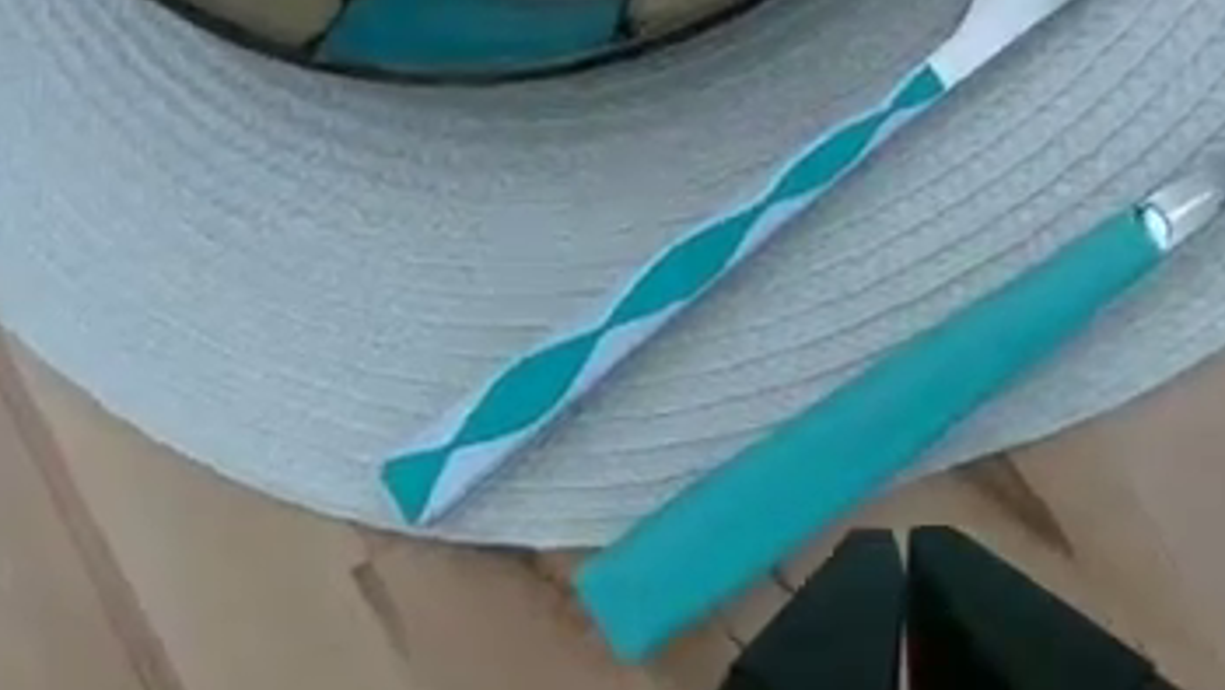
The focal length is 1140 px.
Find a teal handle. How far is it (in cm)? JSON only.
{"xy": [715, 541], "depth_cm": 18.7}
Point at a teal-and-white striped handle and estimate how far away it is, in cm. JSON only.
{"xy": [551, 376], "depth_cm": 19.2}
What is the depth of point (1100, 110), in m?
0.184
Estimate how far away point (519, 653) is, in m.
0.211
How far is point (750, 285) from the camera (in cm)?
19.5
